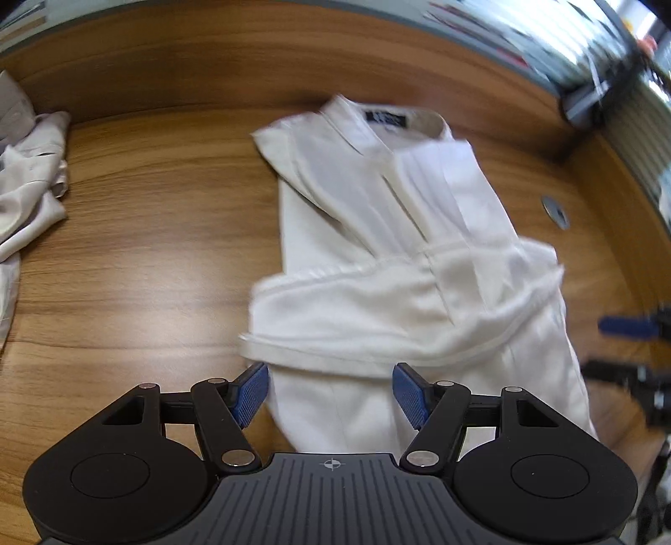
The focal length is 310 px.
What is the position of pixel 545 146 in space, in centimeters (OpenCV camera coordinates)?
(37.8, -25.6, 42.5)

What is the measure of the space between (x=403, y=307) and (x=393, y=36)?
11.26 inches

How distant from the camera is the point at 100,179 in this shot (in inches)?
8.02

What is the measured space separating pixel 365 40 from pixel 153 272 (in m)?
0.30

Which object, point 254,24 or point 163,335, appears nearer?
point 163,335

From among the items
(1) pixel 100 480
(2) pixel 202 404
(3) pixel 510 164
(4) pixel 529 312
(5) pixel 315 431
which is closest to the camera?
(1) pixel 100 480

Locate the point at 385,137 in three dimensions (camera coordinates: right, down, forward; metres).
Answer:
(0.054, -0.163, 0.308)

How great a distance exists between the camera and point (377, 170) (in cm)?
26.0

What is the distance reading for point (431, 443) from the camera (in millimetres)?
65

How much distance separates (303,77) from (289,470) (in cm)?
34.8

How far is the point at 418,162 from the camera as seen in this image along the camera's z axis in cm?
26.2

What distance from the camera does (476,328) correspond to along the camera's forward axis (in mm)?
172

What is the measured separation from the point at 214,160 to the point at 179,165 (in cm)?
3.1

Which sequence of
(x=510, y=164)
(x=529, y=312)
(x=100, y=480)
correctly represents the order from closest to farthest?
(x=100, y=480), (x=529, y=312), (x=510, y=164)

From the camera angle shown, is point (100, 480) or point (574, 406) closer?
point (100, 480)

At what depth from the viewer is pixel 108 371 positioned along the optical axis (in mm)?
148

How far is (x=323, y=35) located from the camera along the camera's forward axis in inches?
9.40

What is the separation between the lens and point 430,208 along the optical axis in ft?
0.79

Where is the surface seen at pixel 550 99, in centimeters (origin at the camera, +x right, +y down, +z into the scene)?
(33.5, -29.4, 33.4)

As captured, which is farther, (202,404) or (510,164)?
(510,164)

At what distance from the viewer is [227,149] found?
25.0cm

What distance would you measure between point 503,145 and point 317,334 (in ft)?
1.43

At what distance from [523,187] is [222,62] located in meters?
0.40
